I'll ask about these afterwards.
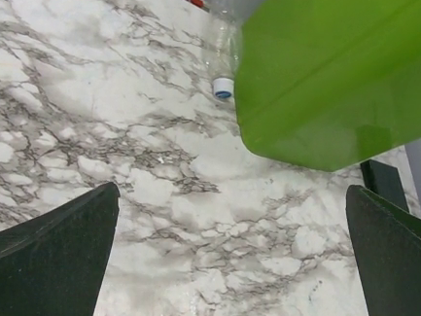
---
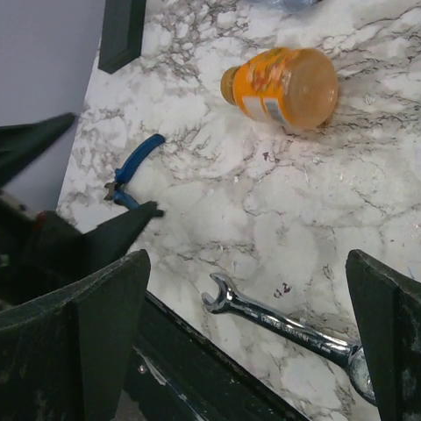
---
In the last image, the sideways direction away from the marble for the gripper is left.
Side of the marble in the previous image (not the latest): left.
